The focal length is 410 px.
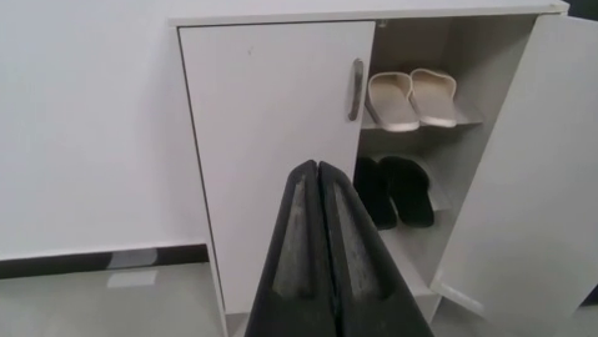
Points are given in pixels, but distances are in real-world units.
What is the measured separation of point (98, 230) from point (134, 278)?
0.144m

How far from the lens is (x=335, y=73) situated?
479 millimetres

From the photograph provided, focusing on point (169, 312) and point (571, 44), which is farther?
point (169, 312)

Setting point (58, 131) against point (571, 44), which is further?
point (58, 131)

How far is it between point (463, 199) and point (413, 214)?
0.083 metres

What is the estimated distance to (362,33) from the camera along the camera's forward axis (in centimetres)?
45.8

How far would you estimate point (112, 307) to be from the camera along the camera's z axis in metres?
0.868

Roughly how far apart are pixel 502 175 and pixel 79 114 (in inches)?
27.37

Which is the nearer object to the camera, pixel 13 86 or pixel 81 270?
pixel 13 86

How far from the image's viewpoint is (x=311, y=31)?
1.471ft

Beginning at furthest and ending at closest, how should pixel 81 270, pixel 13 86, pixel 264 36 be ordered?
pixel 81 270
pixel 13 86
pixel 264 36

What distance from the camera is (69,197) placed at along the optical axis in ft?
2.677

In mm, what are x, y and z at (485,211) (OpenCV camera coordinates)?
(294, 69, 650)

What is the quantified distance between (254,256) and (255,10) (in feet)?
1.242

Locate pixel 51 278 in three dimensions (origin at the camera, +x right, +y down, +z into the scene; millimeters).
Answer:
(-575, 257, 910)

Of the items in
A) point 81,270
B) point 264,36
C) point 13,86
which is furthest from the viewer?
point 81,270

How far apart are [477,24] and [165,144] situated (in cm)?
56.2

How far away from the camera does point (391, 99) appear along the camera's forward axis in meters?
0.624

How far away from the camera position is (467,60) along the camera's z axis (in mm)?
654

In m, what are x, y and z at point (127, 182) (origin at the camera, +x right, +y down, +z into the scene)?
(-0.347, 0.029, 0.813)

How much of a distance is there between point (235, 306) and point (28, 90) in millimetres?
512

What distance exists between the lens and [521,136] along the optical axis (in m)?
0.566

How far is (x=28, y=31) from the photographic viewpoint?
60.6 cm
